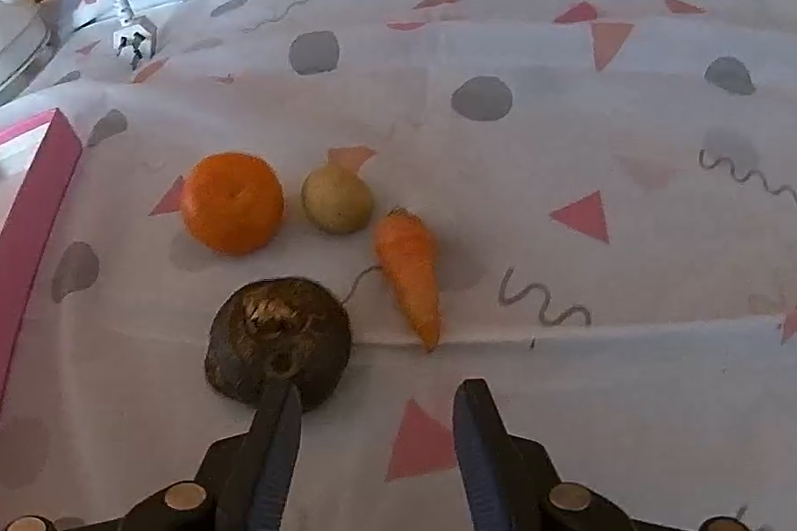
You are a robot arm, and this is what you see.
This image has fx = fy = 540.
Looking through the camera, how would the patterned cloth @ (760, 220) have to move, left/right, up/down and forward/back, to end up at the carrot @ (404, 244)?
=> Left by 151mm, down by 10mm, forward by 3mm
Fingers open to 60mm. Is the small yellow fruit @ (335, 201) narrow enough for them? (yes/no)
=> Yes
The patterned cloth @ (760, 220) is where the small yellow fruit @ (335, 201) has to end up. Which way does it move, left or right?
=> Right
